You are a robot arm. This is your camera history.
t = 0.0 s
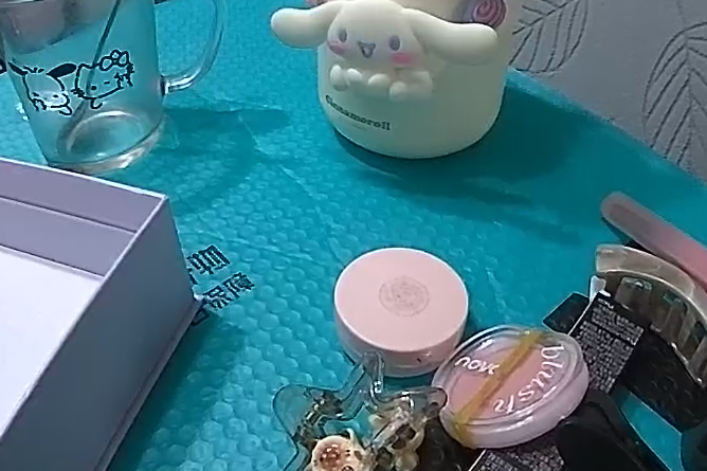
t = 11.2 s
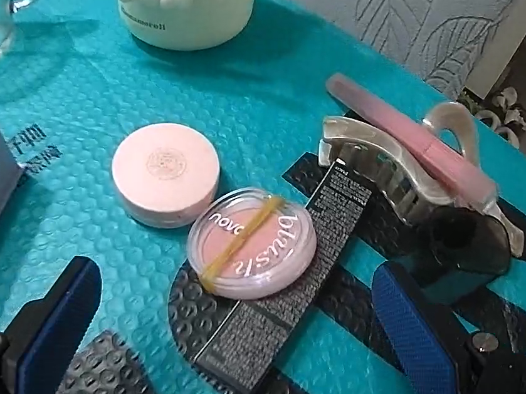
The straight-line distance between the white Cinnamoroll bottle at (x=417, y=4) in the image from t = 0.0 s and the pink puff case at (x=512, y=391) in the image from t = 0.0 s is 6 inches.
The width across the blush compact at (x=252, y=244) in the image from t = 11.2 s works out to 2 inches.
